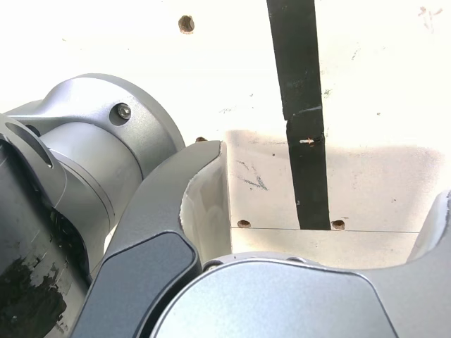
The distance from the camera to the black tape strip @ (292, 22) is 12.4 cm.
